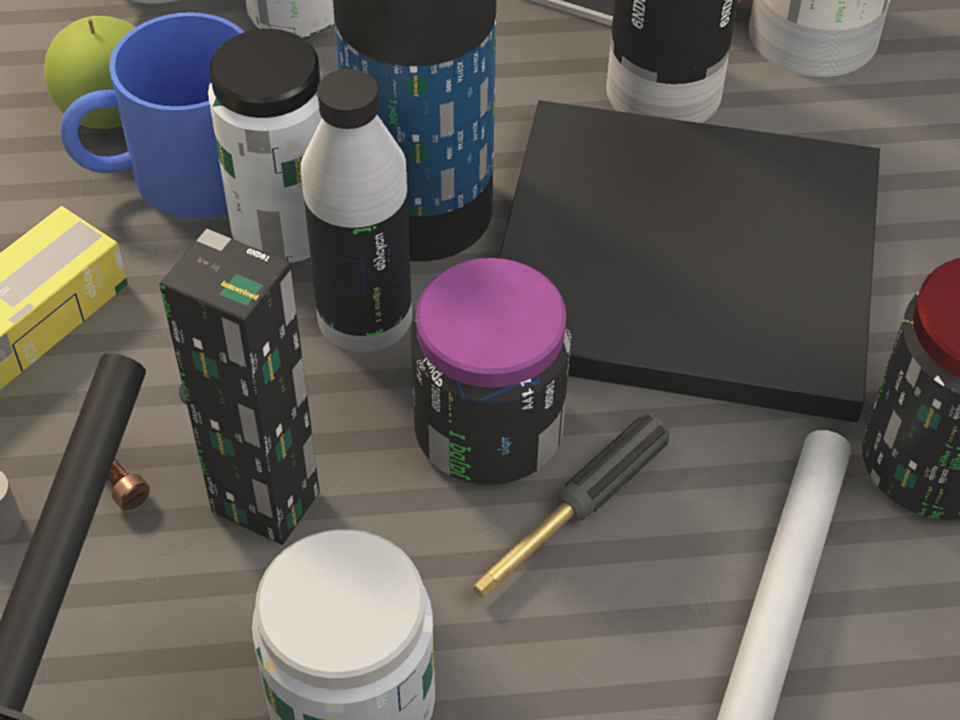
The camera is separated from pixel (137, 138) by 37.4 inches.
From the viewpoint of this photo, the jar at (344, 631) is 27.7 inches away.
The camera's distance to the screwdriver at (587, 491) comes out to 33.3 inches.
